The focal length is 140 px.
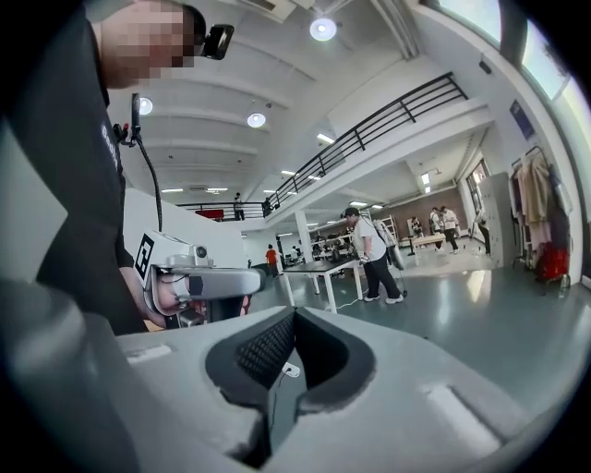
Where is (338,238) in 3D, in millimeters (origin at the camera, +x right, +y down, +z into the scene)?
(1099, 28, 3580)

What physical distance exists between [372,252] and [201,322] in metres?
2.02

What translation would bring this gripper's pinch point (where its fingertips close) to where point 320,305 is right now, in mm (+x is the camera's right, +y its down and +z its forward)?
(440, 1147, 2221)

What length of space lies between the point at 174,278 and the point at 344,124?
436.2 cm

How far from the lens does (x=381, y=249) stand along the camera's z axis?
5.763 feet

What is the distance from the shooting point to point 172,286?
0.13m

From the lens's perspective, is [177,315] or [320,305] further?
[320,305]

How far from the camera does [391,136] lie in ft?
6.61

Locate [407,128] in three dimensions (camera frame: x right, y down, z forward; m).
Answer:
(2.029, -1.989, 1.757)

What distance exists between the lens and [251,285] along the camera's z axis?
13.5 cm

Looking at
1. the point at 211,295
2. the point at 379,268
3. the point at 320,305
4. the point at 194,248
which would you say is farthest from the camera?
the point at 320,305

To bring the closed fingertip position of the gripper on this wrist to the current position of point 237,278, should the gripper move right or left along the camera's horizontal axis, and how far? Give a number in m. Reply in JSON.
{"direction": "left", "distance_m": 0.052}

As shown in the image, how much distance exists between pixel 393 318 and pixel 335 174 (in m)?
3.13

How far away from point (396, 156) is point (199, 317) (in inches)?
128.14

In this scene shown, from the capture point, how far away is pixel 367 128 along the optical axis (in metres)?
2.52

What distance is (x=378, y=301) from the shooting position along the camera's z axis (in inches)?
75.45

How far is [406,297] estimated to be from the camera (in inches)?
67.72

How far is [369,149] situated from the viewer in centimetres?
241.6

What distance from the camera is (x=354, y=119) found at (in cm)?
273.5

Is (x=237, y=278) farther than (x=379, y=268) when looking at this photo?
No

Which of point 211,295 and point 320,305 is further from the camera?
point 320,305

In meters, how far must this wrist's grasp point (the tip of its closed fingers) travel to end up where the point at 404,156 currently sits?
3.21

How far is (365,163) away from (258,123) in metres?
2.85

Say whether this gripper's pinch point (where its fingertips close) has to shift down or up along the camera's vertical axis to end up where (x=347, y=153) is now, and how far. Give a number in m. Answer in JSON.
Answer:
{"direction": "up", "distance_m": 2.147}

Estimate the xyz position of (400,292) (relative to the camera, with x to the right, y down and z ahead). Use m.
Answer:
(1.548, 0.815, 1.732)

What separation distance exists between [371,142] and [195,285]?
374.0 cm

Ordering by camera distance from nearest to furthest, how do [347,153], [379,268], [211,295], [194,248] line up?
[211,295] → [194,248] → [379,268] → [347,153]
